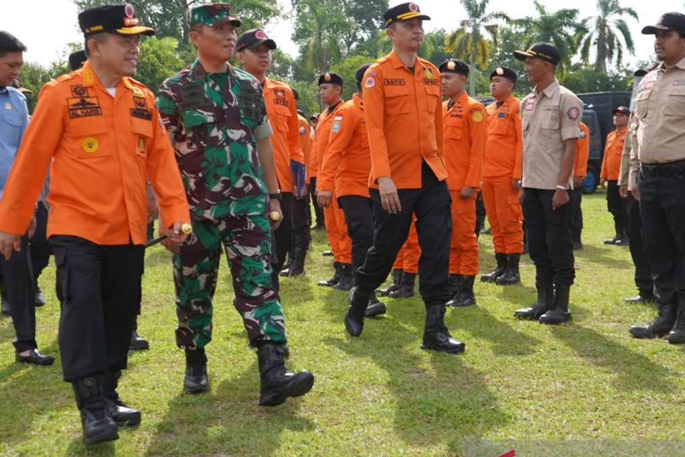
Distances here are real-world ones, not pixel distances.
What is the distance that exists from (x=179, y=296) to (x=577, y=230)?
864 cm

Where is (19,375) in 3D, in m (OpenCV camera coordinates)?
(-2.16, 0.98, 5.00)

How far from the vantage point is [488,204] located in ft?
29.5

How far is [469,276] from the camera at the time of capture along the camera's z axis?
7.40 meters

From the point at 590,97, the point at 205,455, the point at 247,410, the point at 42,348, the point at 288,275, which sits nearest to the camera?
the point at 205,455

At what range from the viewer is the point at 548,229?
254 inches

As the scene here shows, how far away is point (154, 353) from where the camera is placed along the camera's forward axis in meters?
5.48

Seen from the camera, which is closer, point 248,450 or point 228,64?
point 248,450

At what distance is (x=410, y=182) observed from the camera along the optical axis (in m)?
5.39

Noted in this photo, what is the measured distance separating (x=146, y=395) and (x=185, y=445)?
35.3 inches

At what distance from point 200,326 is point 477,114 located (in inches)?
162

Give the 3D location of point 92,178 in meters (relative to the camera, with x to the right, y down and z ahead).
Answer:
(-1.23, -0.25, 3.71)

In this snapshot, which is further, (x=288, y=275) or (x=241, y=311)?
(x=288, y=275)

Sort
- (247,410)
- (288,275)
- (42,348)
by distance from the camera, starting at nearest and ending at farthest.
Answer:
(247,410) < (42,348) < (288,275)

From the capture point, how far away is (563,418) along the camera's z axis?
399 cm

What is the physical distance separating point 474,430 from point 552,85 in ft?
12.1

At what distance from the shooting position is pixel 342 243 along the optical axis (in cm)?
851

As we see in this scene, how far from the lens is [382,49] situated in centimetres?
5939

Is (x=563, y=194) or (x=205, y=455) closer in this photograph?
(x=205, y=455)

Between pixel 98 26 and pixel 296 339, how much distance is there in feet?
9.68

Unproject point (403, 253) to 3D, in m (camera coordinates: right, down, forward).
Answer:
(0.64, 0.26, 7.91)

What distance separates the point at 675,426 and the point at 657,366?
3.90ft

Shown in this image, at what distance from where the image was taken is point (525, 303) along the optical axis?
24.4 feet
